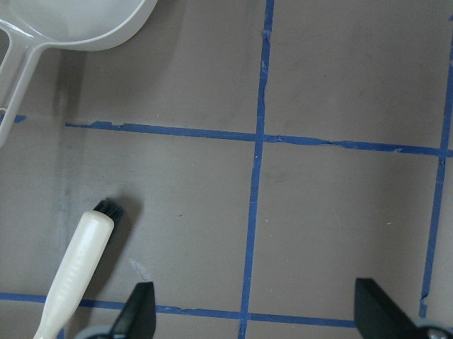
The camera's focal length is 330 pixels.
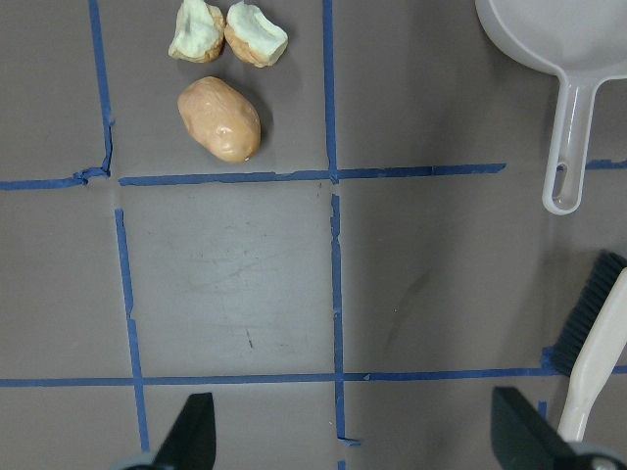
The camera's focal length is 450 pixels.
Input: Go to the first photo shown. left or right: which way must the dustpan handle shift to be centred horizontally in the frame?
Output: Right.
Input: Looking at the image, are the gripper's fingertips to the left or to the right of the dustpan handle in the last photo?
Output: Left.
